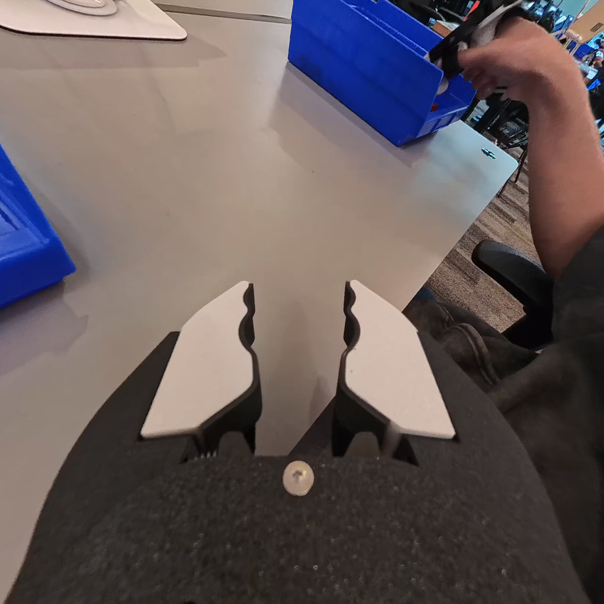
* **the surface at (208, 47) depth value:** 15.3 inches
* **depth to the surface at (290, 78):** 16.7 inches
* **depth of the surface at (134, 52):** 12.6 inches
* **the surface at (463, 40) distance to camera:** 14.1 inches
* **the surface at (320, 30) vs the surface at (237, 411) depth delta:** 12.7 inches
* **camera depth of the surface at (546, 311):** 14.4 inches
